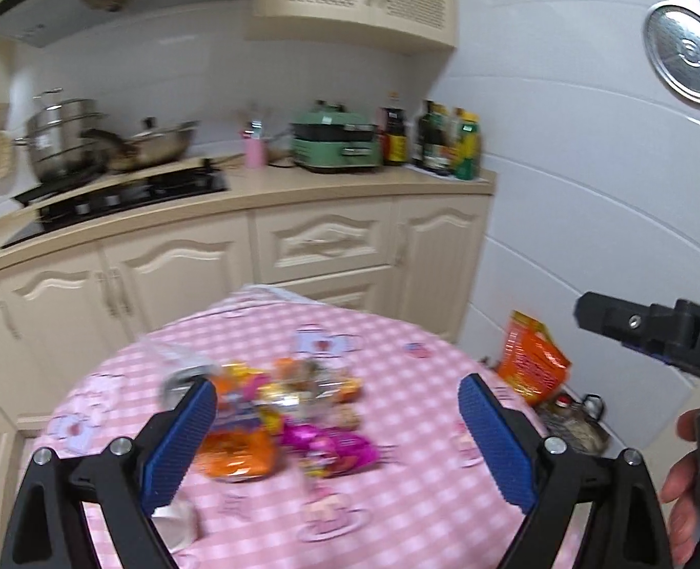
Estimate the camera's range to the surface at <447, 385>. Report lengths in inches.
13.1 in
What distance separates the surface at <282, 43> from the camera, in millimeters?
980 mm
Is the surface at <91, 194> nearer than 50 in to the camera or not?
yes
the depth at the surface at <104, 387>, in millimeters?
286 mm
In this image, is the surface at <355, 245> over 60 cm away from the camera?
yes
